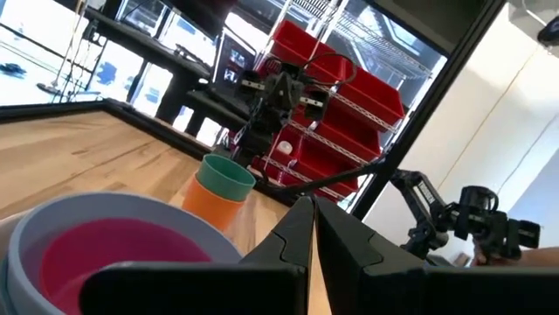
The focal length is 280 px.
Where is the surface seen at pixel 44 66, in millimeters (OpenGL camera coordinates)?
(-2561, 1010, -3010)

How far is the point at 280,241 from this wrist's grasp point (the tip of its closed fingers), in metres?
0.041

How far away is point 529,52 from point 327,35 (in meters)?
1.823

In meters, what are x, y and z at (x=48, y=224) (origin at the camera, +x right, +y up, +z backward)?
(-0.156, -0.042, -0.186)

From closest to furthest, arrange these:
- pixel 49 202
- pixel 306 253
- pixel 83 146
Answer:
pixel 306 253 < pixel 49 202 < pixel 83 146

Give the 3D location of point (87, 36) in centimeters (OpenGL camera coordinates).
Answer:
(-76.1, 48.8, -109.6)

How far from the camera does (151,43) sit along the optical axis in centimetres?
107.3

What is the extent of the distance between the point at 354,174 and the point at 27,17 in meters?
3.826

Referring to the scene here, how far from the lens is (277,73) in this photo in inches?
21.25

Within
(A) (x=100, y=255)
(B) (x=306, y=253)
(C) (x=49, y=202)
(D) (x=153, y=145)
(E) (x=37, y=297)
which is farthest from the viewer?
(D) (x=153, y=145)

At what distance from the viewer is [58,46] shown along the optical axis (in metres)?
2.968

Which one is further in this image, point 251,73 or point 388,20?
point 388,20

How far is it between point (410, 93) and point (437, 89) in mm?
2293

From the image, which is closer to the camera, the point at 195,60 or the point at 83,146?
the point at 83,146

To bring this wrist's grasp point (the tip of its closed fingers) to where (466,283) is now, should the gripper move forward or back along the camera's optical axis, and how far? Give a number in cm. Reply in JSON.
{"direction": "back", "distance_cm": 7.5}

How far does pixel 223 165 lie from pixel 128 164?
8.39 inches

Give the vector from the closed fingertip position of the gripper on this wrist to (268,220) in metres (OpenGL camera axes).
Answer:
(-0.039, -0.108, -0.502)

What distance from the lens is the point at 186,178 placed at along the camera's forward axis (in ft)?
1.929

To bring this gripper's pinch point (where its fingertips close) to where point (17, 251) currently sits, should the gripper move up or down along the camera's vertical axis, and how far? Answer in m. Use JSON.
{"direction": "down", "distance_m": 0.026}

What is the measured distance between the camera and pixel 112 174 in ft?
1.498

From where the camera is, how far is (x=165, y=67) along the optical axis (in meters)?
1.082

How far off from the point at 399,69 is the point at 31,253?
10.168 ft

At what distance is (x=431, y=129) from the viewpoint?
2616mm

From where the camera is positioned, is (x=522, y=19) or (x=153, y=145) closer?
(x=153, y=145)

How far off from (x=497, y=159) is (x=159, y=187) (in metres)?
3.093

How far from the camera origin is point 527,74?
100.00 inches

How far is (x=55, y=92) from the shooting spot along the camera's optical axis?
2.843 m
